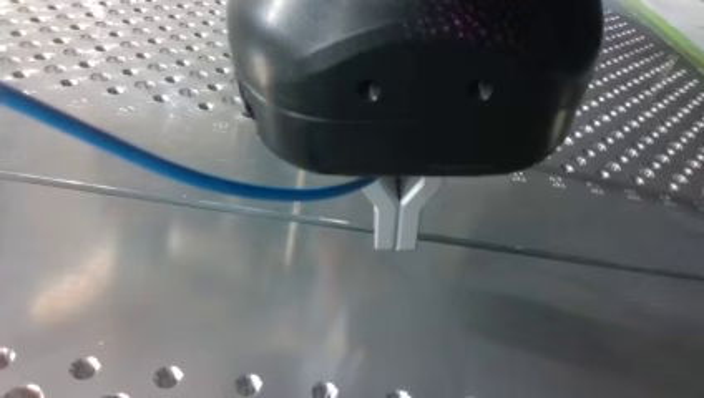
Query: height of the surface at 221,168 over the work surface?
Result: 0.0 cm
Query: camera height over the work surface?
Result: 12.1 cm
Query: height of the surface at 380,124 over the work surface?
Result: 8.2 cm
